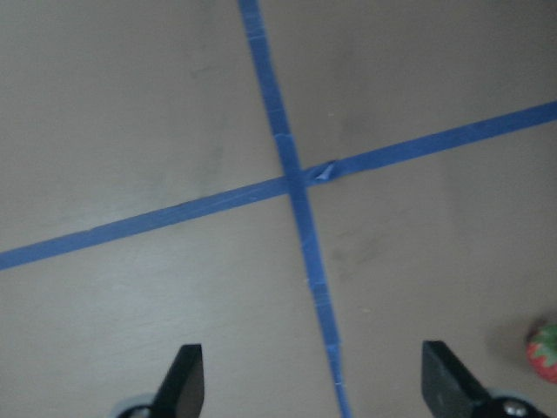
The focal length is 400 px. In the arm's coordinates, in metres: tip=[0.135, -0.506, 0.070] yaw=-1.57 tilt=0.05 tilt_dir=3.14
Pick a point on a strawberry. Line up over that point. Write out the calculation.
Strawberry: pixel (542, 343)
Spot straight below the gripper: (301, 290)
Error right in the image: about 0.133 m
Error up in the image: about -0.030 m
Image right, in the arm's axes = (cos(yaw), sin(yaw)) = (cos(-1.57), sin(-1.57)) = (0.001, -1.000)
Image up, in the arm's axes = (-sin(yaw), cos(yaw)) = (1.000, 0.001)
Move = error right * image right + error up * image up = 0.133 * (0.001, -1.000) + (-0.030) * (1.000, 0.001) = (-0.030, -0.133) m
New position = tip + move = (0.135, -0.506) + (-0.030, -0.133) = (0.105, -0.639) m
Length of the move = sqrt((-0.030)^2 + (-0.133)^2) = 0.136 m
Lined up before the move (within 0.02 m)? 0.136 >= 0.02, so no
